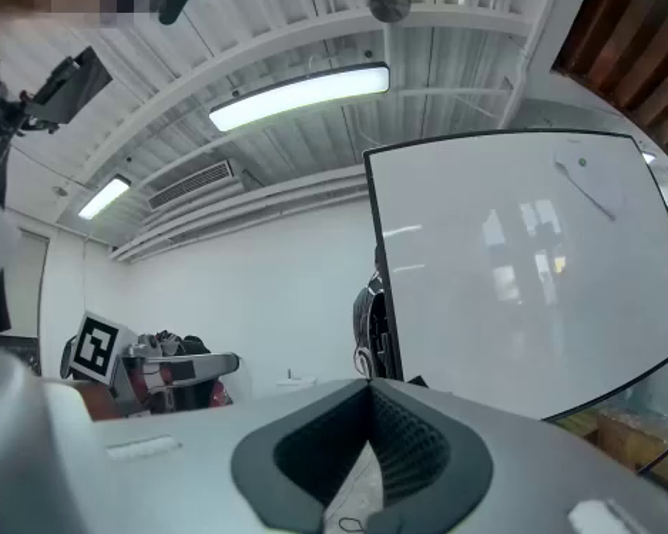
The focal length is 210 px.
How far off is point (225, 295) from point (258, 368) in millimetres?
1026

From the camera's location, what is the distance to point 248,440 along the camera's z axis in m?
0.069

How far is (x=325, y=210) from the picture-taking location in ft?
8.385

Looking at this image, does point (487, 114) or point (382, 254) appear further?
point (487, 114)

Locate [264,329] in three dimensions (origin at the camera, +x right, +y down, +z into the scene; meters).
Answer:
(-0.841, 0.735, 2.491)

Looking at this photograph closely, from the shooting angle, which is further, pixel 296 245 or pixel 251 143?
pixel 296 245

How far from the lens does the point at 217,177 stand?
2.056m

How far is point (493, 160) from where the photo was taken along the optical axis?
0.509m

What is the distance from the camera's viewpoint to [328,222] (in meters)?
2.518

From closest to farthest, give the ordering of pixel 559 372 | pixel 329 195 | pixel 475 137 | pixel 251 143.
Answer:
pixel 559 372 < pixel 475 137 < pixel 251 143 < pixel 329 195

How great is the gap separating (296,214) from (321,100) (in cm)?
154.5

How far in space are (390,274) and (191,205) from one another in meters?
2.757

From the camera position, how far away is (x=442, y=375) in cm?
45.7

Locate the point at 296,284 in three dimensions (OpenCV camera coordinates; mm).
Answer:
(-430, 195, 2489)

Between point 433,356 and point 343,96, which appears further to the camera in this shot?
point 343,96

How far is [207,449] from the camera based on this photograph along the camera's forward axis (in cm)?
6.3

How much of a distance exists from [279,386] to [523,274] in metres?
2.089

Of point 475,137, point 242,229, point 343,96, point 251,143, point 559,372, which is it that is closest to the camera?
point 559,372

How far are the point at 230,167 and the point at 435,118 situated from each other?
6.688 feet

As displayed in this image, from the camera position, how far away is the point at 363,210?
2421mm

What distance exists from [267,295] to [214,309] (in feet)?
2.835

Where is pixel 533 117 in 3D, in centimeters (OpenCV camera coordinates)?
(186.1, -151.2, 130.0)

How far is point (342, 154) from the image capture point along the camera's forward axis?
2169 mm
